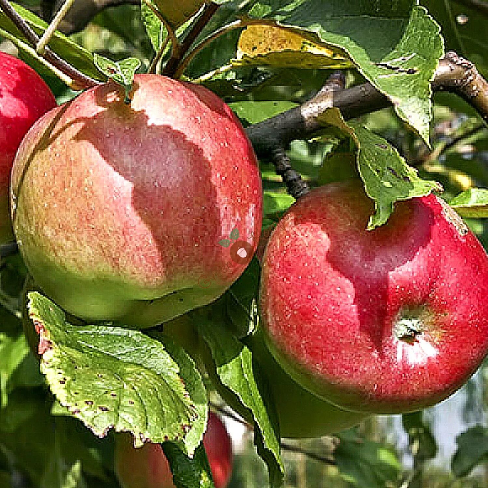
Find the depth of the yellowing leaf at (287, 48). Answer: 16.3 inches.
How far away does the leaf with brown spots at (120, 378) sit from the point where this was shot? Answer: 14.7 inches.
